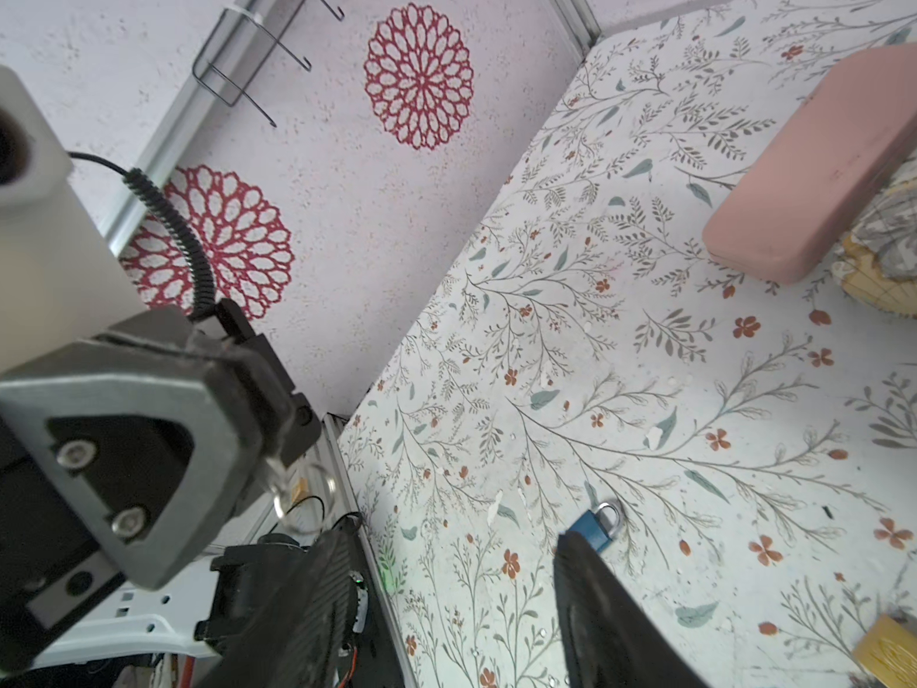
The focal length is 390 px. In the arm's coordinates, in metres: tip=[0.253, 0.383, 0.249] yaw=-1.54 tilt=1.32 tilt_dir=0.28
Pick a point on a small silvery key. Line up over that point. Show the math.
Small silvery key: at (278, 469)
Where the gripper would land: (739, 642)
Gap right in the picture: about -0.014 m
Gap up in the picture: about 0.011 m
Picture right, in the arm's axes = (cos(yaw), sin(yaw)) = (cos(-1.54), sin(-1.54)) = (0.031, -1.000)
Picture up, in the arm's axes = (-sin(yaw), cos(yaw)) = (1.000, 0.031)
Move = gap right * picture right + gap up * picture up = -0.014 * (0.031, -1.000) + 0.011 * (1.000, 0.031) = (0.011, 0.014) m
Goal = tip + move = (0.253, 0.383) + (0.011, 0.014) = (0.264, 0.397) m
Length of the move = sqrt(0.011^2 + 0.014^2) = 0.018 m
Lined up to begin with (within 0.02 m)? 0.018 < 0.02, so yes
